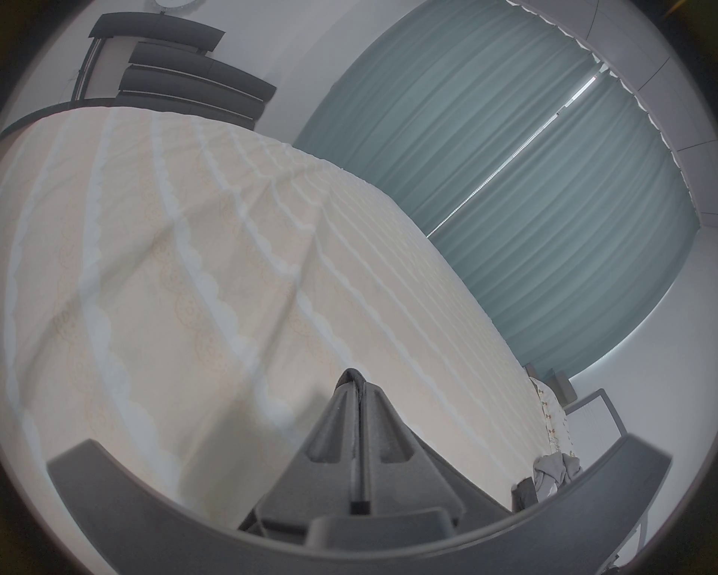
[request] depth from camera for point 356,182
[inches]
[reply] 27.1 inches.
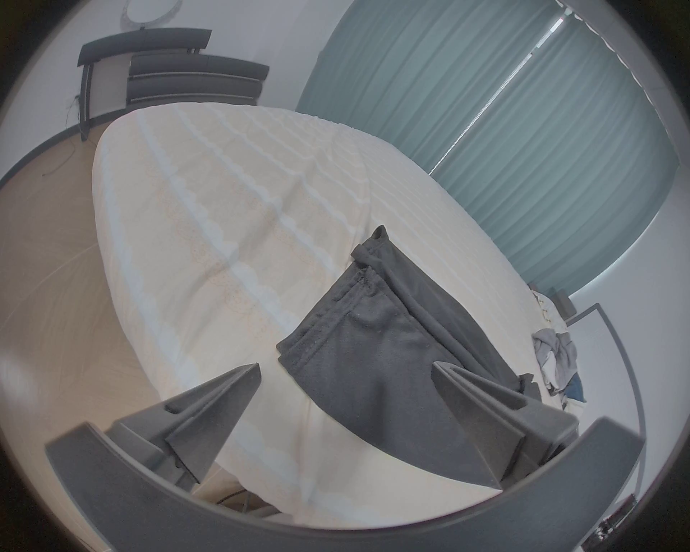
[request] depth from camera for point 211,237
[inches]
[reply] 5.5 inches.
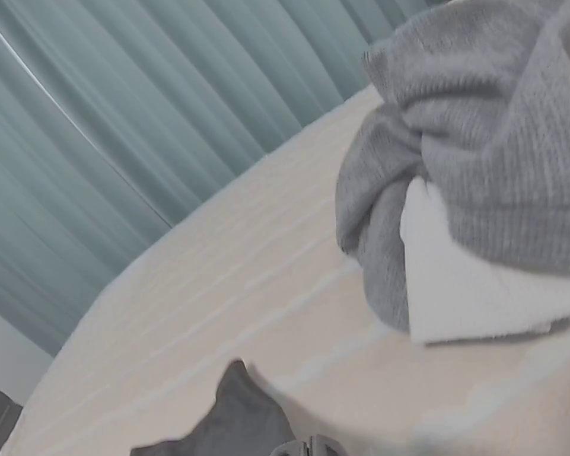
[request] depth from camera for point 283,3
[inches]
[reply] 44.5 inches.
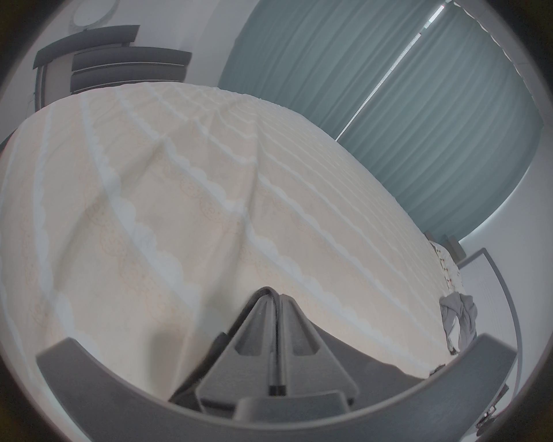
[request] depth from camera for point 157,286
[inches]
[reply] 2.9 inches.
